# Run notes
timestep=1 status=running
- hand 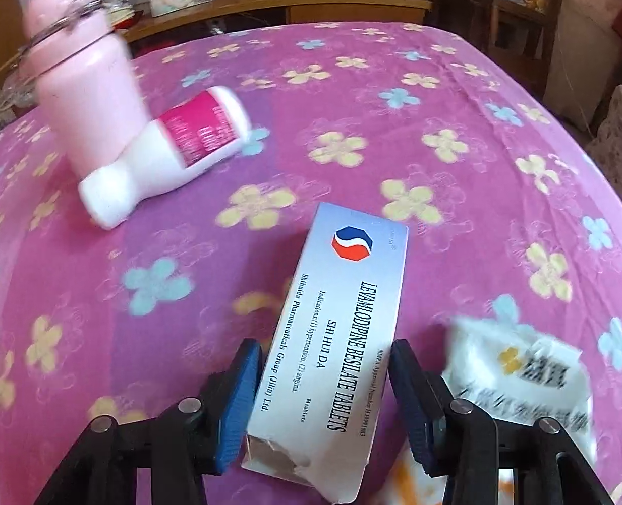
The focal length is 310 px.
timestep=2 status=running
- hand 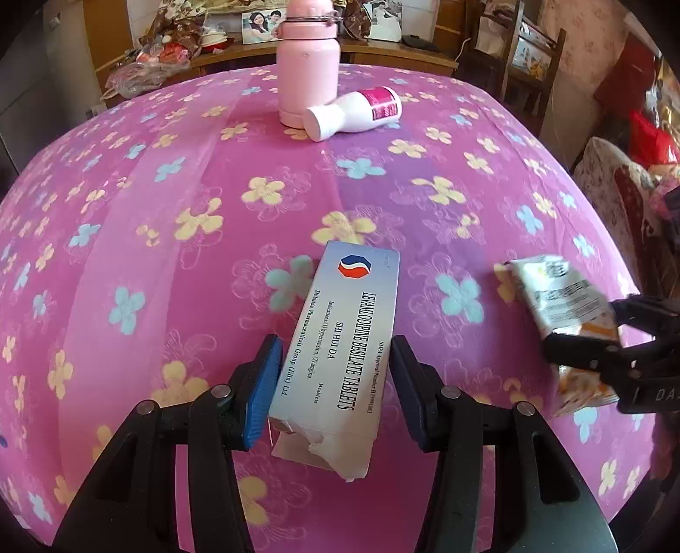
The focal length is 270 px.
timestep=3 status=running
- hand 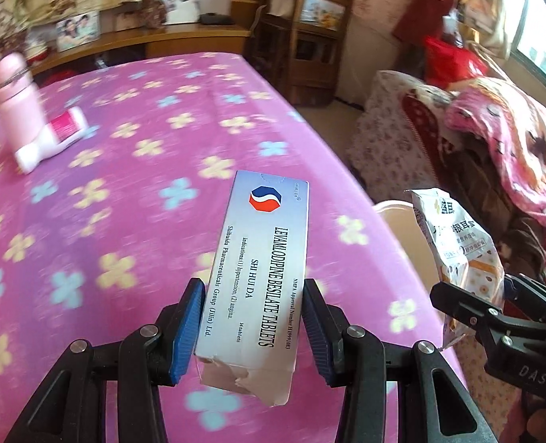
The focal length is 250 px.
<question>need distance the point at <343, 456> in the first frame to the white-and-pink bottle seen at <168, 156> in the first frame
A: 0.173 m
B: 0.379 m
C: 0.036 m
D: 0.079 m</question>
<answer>A</answer>
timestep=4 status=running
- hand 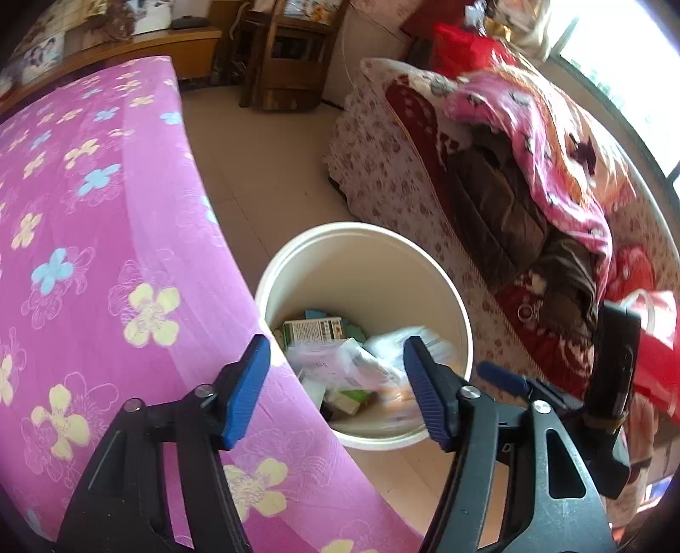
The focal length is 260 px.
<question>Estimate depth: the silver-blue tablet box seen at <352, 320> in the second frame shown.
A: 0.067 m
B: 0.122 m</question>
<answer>B</answer>
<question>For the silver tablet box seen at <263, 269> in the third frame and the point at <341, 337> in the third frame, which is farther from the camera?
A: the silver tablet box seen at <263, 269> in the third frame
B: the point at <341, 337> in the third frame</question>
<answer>A</answer>
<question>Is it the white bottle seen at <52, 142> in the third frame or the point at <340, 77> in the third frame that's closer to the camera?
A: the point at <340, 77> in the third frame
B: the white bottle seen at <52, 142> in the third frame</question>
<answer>B</answer>
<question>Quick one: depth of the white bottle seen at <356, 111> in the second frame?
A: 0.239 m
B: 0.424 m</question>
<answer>A</answer>
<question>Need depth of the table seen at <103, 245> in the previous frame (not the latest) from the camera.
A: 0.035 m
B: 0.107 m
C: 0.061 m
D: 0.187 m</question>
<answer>D</answer>
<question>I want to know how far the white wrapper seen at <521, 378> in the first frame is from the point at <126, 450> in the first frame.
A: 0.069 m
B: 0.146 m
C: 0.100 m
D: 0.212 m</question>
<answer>B</answer>
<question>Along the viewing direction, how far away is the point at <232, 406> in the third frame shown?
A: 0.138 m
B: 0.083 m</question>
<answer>A</answer>
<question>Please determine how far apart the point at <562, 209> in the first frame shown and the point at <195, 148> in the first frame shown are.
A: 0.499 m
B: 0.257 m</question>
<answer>B</answer>
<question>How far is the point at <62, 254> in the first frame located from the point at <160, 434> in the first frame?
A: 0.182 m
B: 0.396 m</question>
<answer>A</answer>
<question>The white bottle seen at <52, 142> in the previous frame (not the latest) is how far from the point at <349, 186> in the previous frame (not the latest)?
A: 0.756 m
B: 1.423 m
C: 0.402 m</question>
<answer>C</answer>
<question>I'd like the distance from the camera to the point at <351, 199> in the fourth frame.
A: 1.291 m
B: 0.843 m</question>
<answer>B</answer>
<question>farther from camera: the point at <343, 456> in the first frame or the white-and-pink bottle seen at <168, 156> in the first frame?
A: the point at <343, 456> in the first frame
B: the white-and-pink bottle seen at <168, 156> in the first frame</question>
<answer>B</answer>
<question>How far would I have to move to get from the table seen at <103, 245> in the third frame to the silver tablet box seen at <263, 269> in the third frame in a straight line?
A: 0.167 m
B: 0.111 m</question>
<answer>A</answer>
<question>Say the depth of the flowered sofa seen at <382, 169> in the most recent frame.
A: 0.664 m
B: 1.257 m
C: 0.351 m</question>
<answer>A</answer>
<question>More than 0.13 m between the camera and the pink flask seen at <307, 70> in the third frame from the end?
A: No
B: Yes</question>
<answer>B</answer>
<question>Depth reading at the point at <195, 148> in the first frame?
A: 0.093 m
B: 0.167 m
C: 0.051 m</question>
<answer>B</answer>
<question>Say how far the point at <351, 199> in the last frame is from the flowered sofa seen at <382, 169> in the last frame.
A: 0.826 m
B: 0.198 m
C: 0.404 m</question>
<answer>B</answer>
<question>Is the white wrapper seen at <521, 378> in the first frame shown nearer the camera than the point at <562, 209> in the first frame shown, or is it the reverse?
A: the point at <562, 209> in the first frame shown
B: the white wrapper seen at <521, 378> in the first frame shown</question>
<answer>B</answer>
